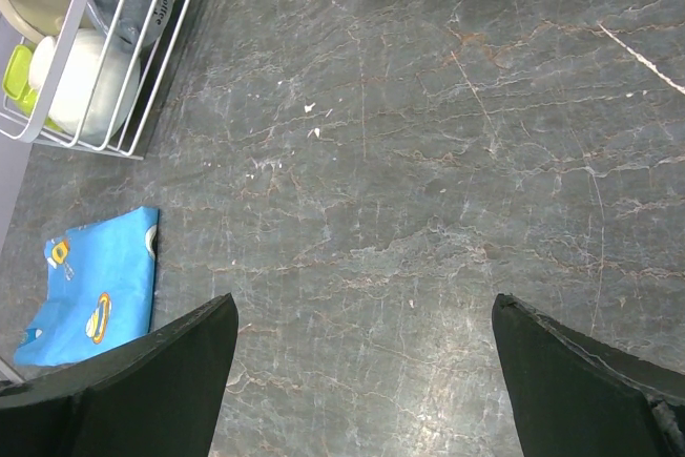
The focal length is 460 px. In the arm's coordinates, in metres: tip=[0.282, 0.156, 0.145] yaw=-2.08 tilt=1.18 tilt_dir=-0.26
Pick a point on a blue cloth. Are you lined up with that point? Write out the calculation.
Blue cloth: pixel (94, 315)
Going straight down, the gripper lands at: (486, 328)
Error right in the picture ≈ -0.383 m
Error up in the picture ≈ 0.023 m
Picture right, in the arm's axes = (cos(yaw), sin(yaw)) = (cos(-2.08), sin(-2.08)) = (-0.487, -0.873)
Picture up, in the arm's axes = (-sin(yaw), cos(yaw)) = (0.873, -0.487)
Move = error right × picture right + error up × picture up = -0.383 × (-0.487, -0.873) + 0.023 × (0.873, -0.487) = (0.207, 0.323) m
New position = tip + move = (0.282, 0.156) + (0.207, 0.323) = (0.489, 0.479) m
Distance to move = √(0.207² + 0.323²) = 0.384 m
Lined up (within 0.02 m)? 0.384 ≥ 0.02, so no
